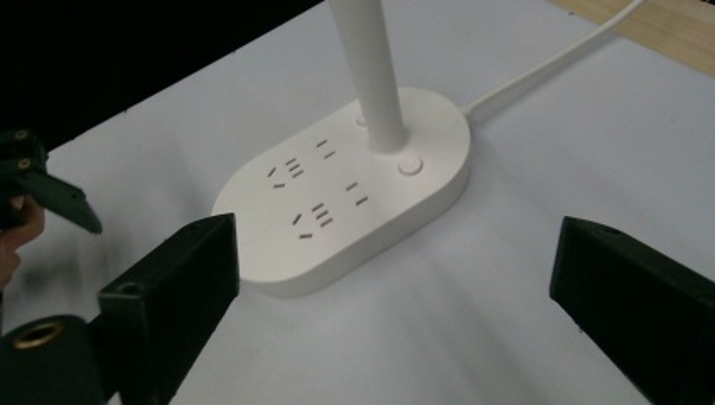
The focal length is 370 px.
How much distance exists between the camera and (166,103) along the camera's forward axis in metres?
0.371

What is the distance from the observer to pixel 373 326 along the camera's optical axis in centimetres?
20.9

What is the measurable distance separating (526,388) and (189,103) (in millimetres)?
363

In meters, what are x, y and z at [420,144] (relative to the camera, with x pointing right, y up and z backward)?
(0.040, 0.036, -0.230)

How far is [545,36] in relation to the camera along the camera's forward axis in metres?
0.297

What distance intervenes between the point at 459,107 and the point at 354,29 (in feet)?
0.469

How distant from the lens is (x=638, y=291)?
0.227 feet

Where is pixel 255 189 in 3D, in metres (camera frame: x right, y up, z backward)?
(-0.067, 0.008, -0.242)

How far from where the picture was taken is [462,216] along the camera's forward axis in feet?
0.758

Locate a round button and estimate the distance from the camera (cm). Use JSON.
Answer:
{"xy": [410, 166], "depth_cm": 22.1}

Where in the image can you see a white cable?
[543,66]

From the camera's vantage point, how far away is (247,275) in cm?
21.0

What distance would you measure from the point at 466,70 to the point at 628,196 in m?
0.153

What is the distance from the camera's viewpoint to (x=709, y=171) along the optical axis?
208mm

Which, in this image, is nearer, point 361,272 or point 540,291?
point 540,291

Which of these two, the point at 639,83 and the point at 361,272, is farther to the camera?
the point at 639,83

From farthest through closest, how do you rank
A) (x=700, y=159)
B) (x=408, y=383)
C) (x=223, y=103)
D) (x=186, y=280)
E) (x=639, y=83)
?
(x=223, y=103)
(x=639, y=83)
(x=700, y=159)
(x=408, y=383)
(x=186, y=280)

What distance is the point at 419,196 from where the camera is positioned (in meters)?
0.211

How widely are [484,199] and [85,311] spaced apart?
0.950ft
